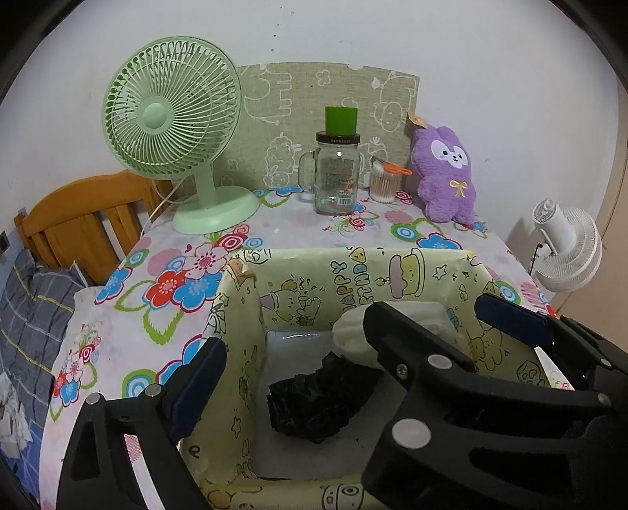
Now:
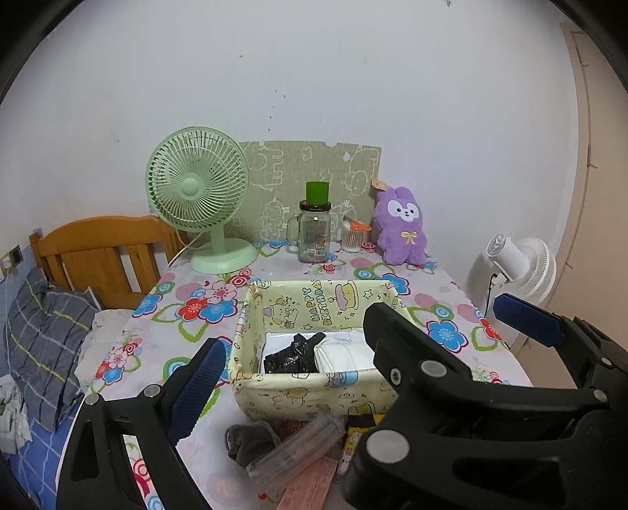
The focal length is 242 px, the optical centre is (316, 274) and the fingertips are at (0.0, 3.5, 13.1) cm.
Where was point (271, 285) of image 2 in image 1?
[271, 256]
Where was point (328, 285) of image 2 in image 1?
[377, 256]
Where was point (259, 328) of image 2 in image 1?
[252, 334]
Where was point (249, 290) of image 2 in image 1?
[229, 270]
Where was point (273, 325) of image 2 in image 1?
[278, 321]
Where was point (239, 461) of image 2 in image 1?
out of view
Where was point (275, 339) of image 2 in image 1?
[283, 343]
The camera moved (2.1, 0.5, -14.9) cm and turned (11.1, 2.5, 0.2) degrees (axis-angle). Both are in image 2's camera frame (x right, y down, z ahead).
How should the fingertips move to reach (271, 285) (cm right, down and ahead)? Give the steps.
In image 1: (271, 256)
Lens distortion: small
Without the rotation = (271, 256) rotated by (-11.1, -2.5, -0.2) degrees = (260, 303)
Parallax in y = 303 - 285 = 18 px
Pixels from centre = 303 - 274 = 29 px
Depth = (focal length * move down - pixels from centre * move ahead) / parallax = (242 * 0.5 - 29 * (-14.9)) / 18 = (121 - (-432.1)) / 18 = 553.1 / 18 = 30.7 cm
Right of the camera = (x - centre x) * depth / focal length = (271 - 316) * 30.7 / 242 = -5.7 cm
Down from the camera = (y - centre y) * depth / focal length = (285 - 274) * 30.7 / 242 = 1.4 cm
Offset = (right, down, depth) - fingertips = (-5.7, 1.4, 30.7) - (0.0, 3.5, 13.1) = (-5.7, -2.1, 17.6) cm
Between the fingers? no
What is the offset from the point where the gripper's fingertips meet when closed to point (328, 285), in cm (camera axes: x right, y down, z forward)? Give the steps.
In image 1: (377, 256)
Lens distortion: small
Without the rotation = (377, 256) rotated by (-11.1, -2.5, -0.2) degrees = (366, 303)
Parallax in x = 366 - 328 = 38 px
Pixels from centre = 366 - 316 = 50 px
Depth = (focal length * move right - pixels from centre * move ahead) / parallax = (242 * 2.1 - 50 * (-14.9)) / 38 = (508.2 - (-745)) / 38 = 1253.2 / 38 = 33.0 cm
Right of the camera = (x - centre x) * depth / focal length = (328 - 316) * 33.0 / 242 = 1.6 cm
Down from the camera = (y - centre y) * depth / focal length = (285 - 274) * 33.0 / 242 = 1.5 cm
Offset = (right, down, depth) - fingertips = (1.6, 1.5, 33.0) - (0.0, 3.5, 13.1) = (1.6, -2.0, 19.9) cm
Between the fingers? no
